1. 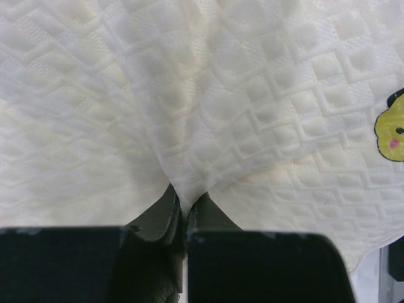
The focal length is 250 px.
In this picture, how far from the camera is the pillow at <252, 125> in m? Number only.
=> 0.140
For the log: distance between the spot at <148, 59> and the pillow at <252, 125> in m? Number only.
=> 0.066
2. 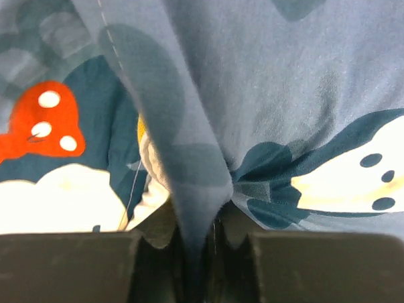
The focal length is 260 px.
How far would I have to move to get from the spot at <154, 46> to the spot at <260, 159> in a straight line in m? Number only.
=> 0.087
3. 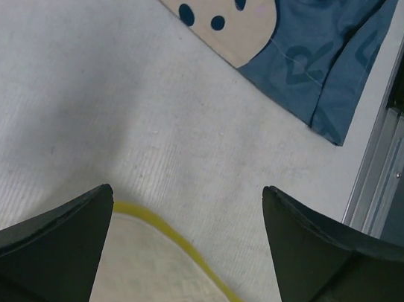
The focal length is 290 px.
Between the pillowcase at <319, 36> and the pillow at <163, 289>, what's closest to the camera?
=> pillow
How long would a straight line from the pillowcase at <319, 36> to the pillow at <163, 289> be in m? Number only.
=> 0.297
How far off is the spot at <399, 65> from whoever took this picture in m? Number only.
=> 0.405
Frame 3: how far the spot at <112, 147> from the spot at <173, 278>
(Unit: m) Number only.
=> 0.120
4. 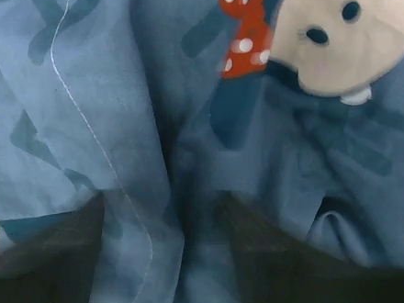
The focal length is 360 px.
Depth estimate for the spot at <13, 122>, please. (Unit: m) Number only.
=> 0.155
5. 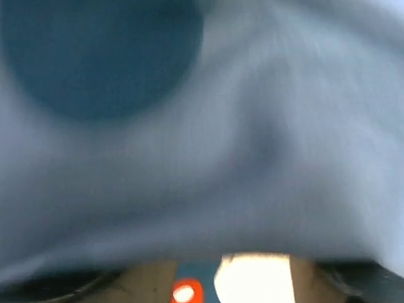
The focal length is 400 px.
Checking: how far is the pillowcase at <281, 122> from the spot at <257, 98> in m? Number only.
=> 0.011
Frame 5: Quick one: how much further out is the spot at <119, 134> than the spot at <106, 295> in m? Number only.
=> 0.039
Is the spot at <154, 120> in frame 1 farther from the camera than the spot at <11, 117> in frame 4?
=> no
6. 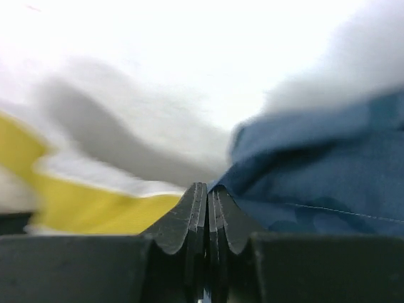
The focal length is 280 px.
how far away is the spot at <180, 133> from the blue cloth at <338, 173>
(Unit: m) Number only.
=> 0.139
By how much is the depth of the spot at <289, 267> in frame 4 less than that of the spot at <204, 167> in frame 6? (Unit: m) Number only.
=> 0.187
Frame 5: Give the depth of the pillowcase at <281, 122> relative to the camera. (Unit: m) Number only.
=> 0.129
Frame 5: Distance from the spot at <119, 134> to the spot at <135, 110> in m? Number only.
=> 0.008
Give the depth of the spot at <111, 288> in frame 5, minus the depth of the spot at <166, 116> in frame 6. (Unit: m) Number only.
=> -0.181
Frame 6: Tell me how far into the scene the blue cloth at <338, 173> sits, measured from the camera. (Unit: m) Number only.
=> 0.192
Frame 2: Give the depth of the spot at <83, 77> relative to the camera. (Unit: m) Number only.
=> 0.136
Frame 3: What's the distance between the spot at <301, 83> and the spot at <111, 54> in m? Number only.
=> 0.205
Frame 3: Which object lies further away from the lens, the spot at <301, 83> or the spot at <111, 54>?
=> spot at <301, 83>
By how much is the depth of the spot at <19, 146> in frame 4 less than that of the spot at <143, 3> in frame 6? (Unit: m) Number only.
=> 0.071
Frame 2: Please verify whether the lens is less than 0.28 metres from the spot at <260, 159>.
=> yes
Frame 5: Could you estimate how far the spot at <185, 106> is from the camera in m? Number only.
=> 0.122
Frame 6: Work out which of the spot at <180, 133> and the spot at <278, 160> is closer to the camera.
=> spot at <278, 160>
